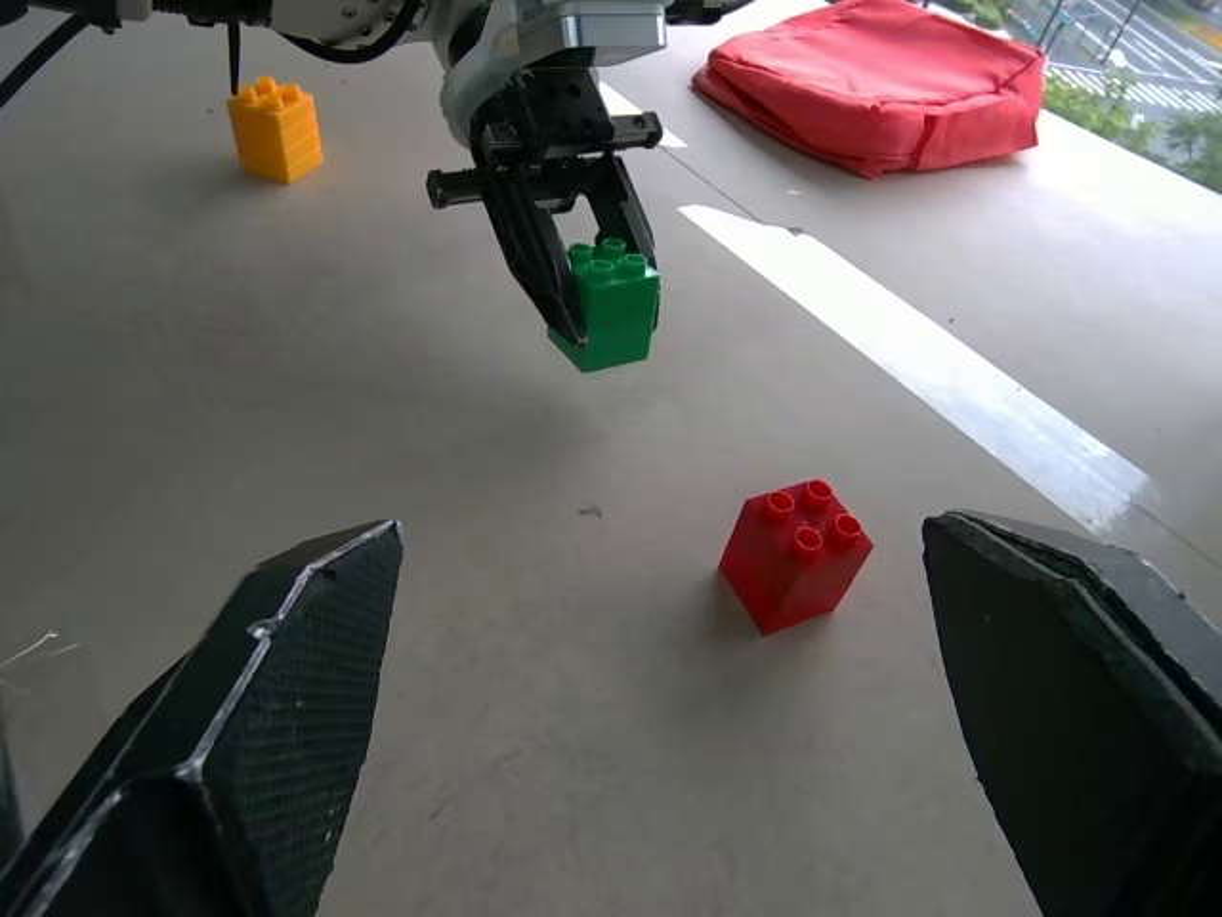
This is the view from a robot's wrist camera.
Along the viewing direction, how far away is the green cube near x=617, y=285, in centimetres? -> Depth: 27.5 cm.
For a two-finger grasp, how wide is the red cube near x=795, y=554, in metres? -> I'd say 0.046 m.
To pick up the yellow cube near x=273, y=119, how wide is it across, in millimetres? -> Best guess: 42 mm.
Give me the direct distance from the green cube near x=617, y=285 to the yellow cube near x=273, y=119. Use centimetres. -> 23.0 cm or so.
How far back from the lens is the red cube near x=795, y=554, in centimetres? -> Approximately 22.7 cm.
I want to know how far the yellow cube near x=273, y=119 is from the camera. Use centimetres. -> 38.0 cm from the camera.
